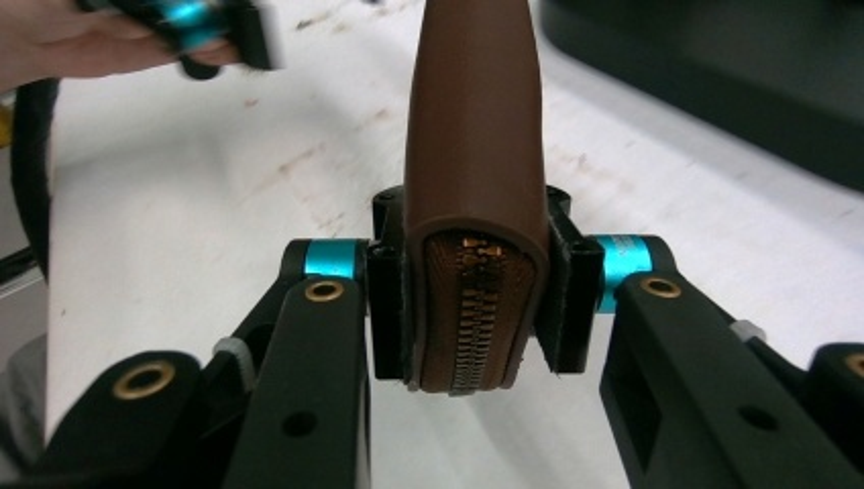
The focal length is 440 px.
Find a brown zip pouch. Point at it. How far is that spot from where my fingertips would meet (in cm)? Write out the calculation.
Where the fingertips would meet: at (466, 269), depth ~ 11.2 cm
Brown zip pouch: at (475, 182), depth ~ 8.5 cm
Forward = object depth - fingertip depth = 8.5 - 11.2 = -2.7 cm
Right of the fingertips ~ 0.0 cm
Down from the fingertips ~ -1.8 cm
Distance = sqrt(forward**2 + right**2 + down**2) = sqrt((-2.7)**2 + 0.0**2 + (-1.8)**2) = 3.2 cm
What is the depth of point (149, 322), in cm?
20.9
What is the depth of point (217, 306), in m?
0.21
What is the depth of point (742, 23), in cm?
26.1
